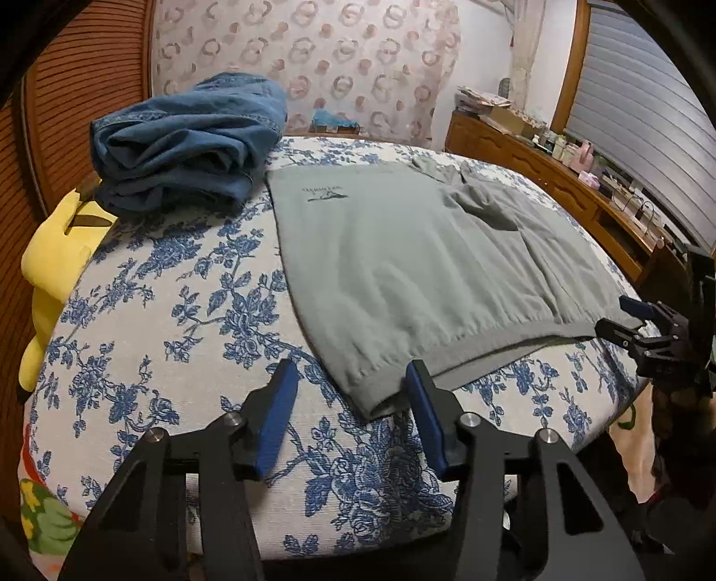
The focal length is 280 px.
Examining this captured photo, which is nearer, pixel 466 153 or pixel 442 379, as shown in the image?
pixel 442 379

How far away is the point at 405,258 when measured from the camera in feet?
0.646

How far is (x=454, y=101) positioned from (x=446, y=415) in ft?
8.294

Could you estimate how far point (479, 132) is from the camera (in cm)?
162.5

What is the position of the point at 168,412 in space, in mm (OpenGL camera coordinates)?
(-87, -53, -103)

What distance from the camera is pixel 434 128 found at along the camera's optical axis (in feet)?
6.338

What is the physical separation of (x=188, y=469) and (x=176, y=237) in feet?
0.606

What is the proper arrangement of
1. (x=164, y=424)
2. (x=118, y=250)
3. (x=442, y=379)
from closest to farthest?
(x=164, y=424) < (x=442, y=379) < (x=118, y=250)

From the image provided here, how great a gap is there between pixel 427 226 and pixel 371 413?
0.554 ft

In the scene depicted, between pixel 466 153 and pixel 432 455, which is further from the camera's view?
pixel 466 153

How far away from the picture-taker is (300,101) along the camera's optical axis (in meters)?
1.623

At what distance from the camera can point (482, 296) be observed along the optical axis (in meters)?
0.180

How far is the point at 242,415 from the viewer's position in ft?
0.252

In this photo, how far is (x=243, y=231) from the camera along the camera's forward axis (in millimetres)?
199

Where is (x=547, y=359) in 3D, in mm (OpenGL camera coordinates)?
(139, -42, -157)

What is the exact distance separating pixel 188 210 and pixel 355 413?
223 mm

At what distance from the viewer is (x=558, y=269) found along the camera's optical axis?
0.772 ft

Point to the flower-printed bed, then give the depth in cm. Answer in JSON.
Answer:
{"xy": [179, 313], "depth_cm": 14.1}
